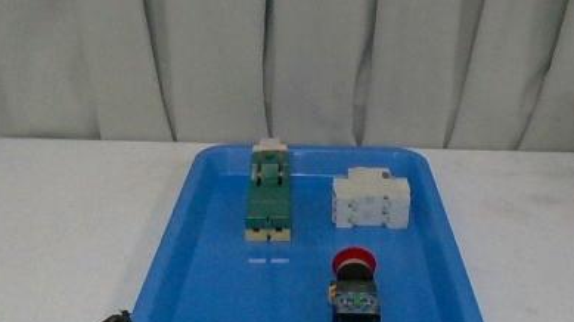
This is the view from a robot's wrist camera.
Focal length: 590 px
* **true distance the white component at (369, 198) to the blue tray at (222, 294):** 6.8 inches
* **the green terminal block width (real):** 1.6 inches
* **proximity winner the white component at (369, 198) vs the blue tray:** the blue tray
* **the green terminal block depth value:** 21.9 inches
